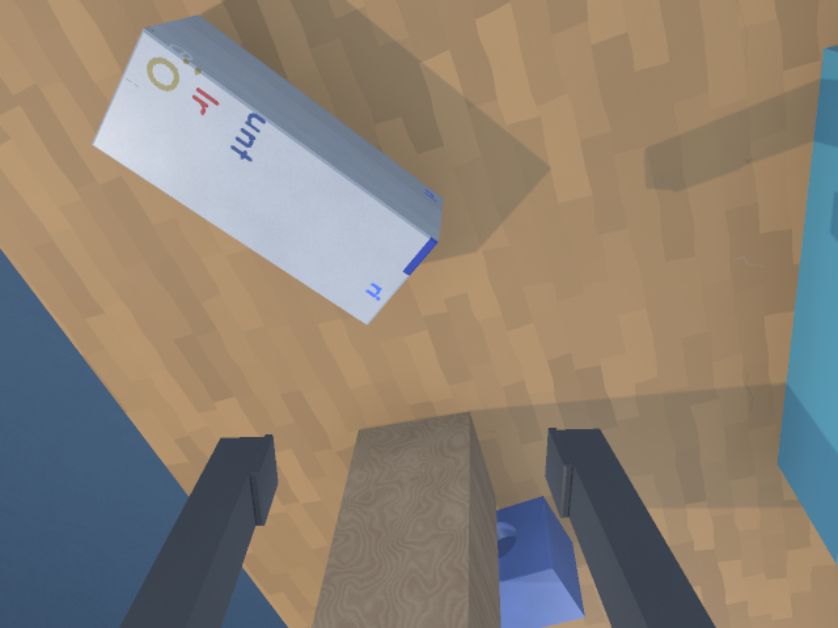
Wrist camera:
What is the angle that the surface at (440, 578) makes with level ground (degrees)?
90

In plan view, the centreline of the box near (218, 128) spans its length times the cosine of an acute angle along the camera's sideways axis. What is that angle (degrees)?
37

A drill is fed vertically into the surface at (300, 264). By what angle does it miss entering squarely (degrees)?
0

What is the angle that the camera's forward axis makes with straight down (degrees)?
31

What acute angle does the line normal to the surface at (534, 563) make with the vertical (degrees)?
90

